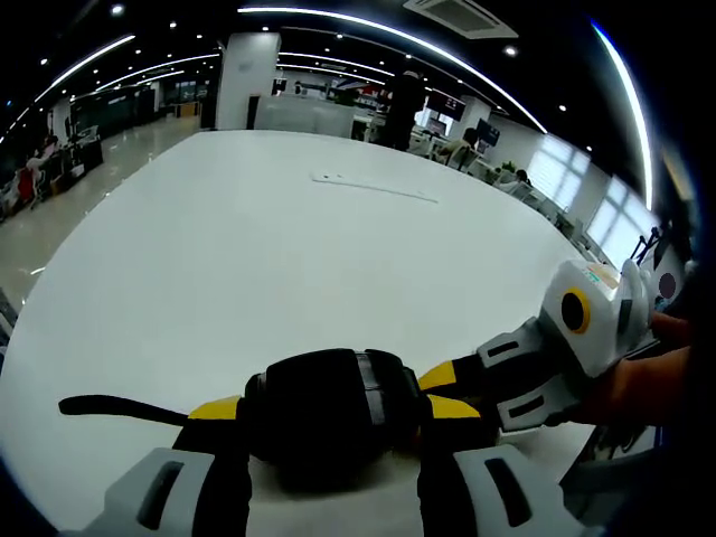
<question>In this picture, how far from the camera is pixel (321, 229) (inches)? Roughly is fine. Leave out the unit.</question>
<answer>12</answer>
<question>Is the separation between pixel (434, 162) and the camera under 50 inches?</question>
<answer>yes</answer>
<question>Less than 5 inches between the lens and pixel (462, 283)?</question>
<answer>no</answer>
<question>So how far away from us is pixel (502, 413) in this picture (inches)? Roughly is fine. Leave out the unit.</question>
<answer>4</answer>
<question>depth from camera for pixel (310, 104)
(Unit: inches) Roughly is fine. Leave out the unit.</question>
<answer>35</answer>
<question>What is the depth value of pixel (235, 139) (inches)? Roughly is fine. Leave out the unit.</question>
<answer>24</answer>
